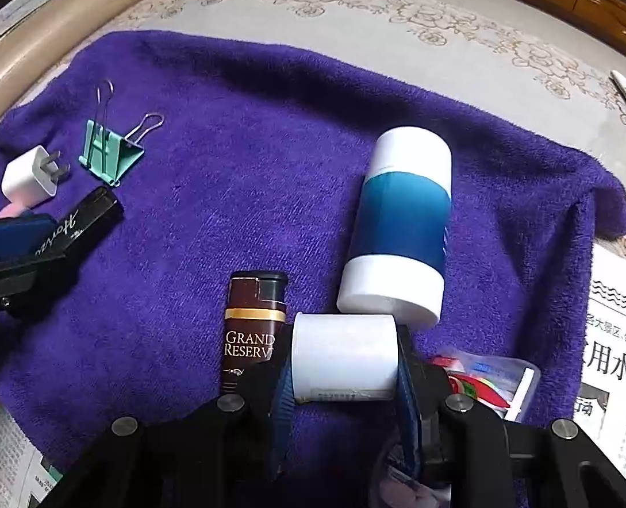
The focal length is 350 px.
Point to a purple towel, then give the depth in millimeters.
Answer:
(250,130), 182 millimeters

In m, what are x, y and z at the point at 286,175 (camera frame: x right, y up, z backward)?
(-0.013, 0.037, -0.167)

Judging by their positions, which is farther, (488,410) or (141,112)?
(141,112)

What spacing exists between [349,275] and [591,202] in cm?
11.2

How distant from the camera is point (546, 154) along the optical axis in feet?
0.433

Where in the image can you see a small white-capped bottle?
(344,360)

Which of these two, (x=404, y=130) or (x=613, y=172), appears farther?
(x=613, y=172)

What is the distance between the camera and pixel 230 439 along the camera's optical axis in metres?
0.067

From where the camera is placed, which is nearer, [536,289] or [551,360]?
[551,360]

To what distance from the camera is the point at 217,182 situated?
166 mm

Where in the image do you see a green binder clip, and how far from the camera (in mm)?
(110, 150), 162 mm

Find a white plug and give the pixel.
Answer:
[31, 179]

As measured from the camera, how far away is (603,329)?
12.9cm

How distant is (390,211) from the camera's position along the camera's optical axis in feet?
0.387

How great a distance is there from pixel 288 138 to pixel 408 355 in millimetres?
128

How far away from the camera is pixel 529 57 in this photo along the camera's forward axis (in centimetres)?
23.4

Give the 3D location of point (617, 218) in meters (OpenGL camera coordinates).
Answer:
(0.157, 0.018, -0.133)

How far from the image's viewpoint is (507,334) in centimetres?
12.7

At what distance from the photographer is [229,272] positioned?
0.145 m

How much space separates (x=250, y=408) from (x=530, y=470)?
0.219ft

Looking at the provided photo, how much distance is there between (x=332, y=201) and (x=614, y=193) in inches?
5.36
